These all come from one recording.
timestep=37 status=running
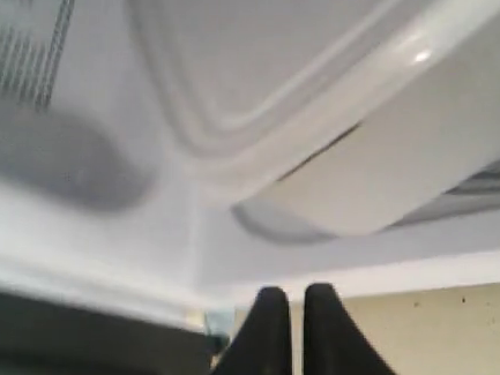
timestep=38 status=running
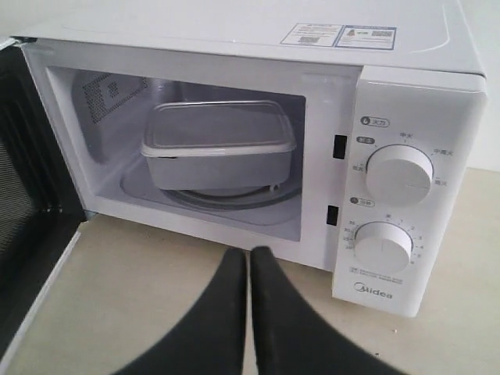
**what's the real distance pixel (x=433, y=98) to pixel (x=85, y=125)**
16.0 inches.

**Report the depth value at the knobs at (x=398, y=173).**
11.0 inches.

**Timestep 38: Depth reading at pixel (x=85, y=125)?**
19.4 inches.

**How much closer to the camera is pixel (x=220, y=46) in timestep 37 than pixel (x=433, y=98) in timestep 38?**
4.4 inches.

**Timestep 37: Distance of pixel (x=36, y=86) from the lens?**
8.8 inches.

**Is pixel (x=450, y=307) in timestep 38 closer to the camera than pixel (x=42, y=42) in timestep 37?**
No.

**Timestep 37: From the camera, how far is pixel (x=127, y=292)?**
9.0 inches.

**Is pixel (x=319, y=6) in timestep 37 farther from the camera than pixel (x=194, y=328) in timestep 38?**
Yes.

